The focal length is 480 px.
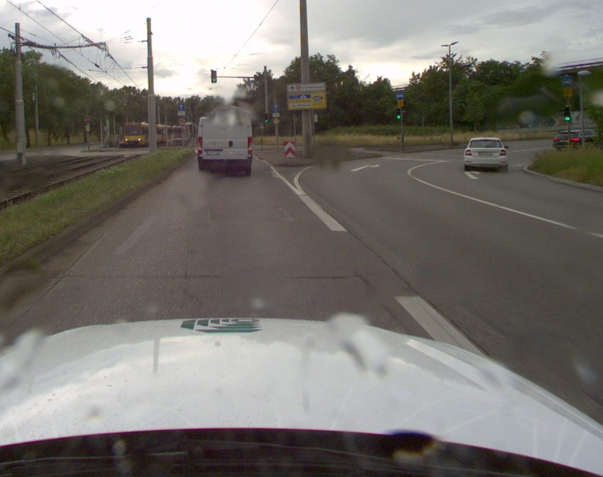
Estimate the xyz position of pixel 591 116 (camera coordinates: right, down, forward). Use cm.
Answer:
(1539, -675, 2862)

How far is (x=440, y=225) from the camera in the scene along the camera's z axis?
853cm

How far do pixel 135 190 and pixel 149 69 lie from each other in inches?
761

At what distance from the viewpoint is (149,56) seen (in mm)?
27363

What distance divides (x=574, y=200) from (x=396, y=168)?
1036cm

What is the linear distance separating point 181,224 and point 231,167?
29.9 feet

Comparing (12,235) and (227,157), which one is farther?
(227,157)

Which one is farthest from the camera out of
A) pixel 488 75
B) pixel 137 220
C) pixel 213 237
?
pixel 488 75

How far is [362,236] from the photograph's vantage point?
24.4 ft

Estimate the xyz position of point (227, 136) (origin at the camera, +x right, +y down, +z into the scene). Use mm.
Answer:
(-2647, -3473, 16577)

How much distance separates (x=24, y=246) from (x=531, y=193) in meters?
11.9

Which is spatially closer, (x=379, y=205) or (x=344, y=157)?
(x=379, y=205)

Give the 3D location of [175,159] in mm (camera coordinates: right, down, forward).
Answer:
(-6002, -3538, 21742)

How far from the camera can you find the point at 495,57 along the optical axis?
77213mm

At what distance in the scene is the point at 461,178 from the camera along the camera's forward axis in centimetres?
1758

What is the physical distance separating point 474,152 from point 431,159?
6482mm

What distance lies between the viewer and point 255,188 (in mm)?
13059

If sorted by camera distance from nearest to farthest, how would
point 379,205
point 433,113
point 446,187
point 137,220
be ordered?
point 137,220
point 379,205
point 446,187
point 433,113

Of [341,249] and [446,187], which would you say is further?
[446,187]

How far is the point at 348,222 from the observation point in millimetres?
8491

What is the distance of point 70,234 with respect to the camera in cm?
663

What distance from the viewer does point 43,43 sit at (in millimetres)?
25835

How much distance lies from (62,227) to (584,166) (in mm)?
15350
